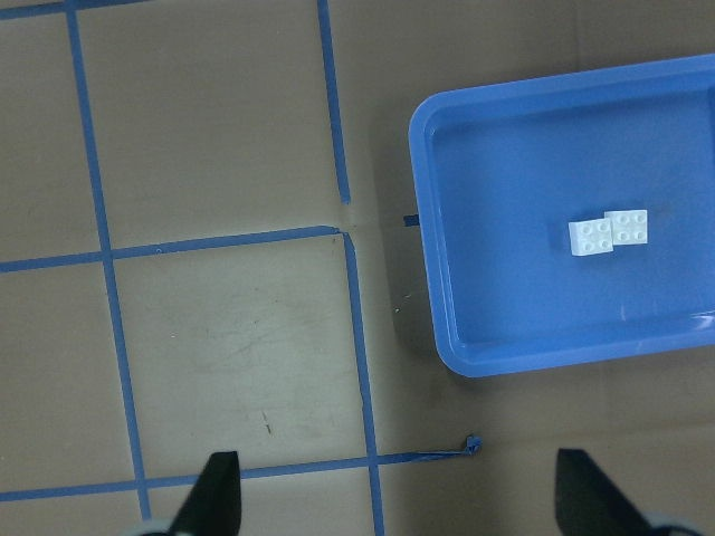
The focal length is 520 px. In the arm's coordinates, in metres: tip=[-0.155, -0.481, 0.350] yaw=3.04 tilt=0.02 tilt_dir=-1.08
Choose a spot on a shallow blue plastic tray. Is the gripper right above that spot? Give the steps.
Shallow blue plastic tray: pixel (517, 161)
Going straight down, the gripper lands at: (377, 296)
Offset right in the picture ≈ 0.135 m
Offset up in the picture ≈ 0.131 m
Picture right, in the arm's axes = (cos(yaw), sin(yaw)) = (cos(3.04), sin(3.04)) = (-0.995, 0.101)
Picture up, in the arm's axes = (-sin(yaw), cos(yaw)) = (-0.101, -0.995)
Move = offset right × picture right + offset up × picture up = 0.135 × (-0.995, 0.101) + 0.131 × (-0.101, -0.995) = (-0.148, -0.117) m
Goal = tip + move = (-0.155, -0.481) + (-0.148, -0.117) = (-0.303, -0.598) m
Length of the move = √((-0.148)² + (-0.117)²) = 0.189 m
Lined up (within 0.02 m)? 0.189 ≥ 0.02, so no
